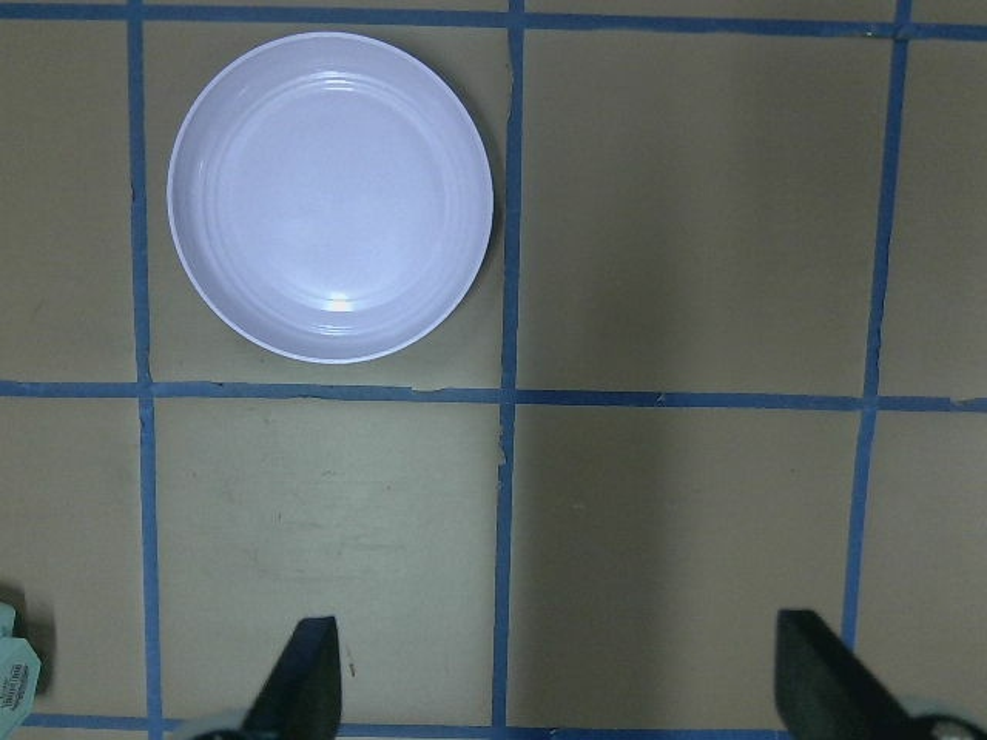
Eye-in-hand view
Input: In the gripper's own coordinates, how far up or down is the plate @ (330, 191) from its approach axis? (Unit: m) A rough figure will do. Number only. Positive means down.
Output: -0.14
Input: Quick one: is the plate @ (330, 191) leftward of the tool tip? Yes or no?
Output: yes
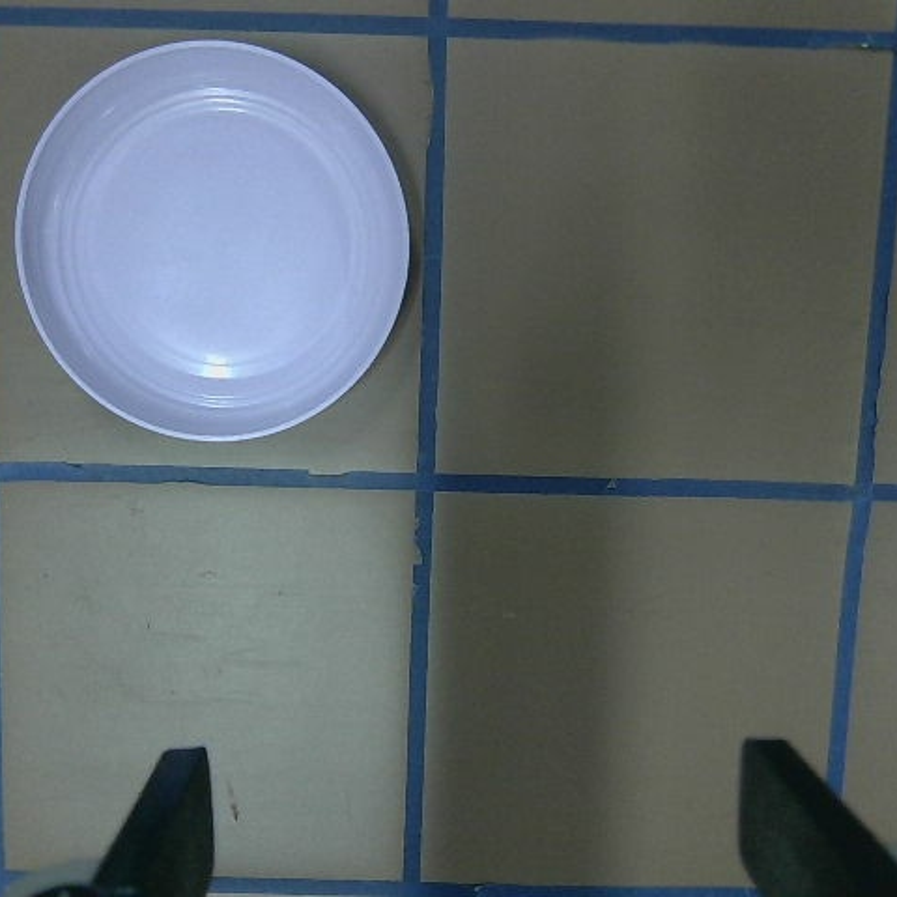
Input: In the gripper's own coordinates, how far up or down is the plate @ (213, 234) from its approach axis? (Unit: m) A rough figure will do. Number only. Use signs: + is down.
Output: -0.14
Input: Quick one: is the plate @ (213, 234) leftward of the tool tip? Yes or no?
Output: yes
